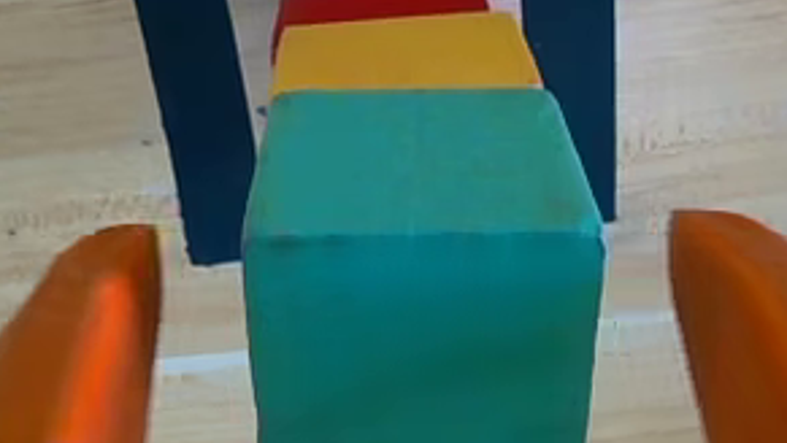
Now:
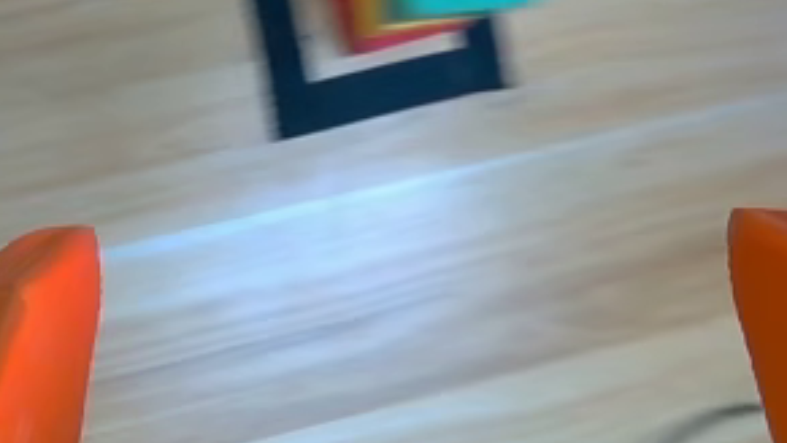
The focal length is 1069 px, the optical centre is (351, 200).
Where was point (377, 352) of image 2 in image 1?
out of view
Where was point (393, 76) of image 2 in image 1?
hidden
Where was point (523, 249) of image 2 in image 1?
hidden
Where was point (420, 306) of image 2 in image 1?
out of view
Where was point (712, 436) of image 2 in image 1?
out of view
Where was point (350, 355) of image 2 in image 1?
out of view
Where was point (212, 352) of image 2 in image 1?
out of view
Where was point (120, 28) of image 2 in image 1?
out of view
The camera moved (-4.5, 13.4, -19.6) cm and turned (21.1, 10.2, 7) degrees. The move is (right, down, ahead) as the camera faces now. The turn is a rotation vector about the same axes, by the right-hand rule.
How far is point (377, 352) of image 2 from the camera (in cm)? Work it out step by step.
Same point in image 1: out of view, so can't triangulate
Estimated depth ≈ 43.4 cm
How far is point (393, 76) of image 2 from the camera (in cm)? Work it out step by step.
Same point in image 1: hidden, so can't triangulate
Estimated depth ≈ 42.1 cm
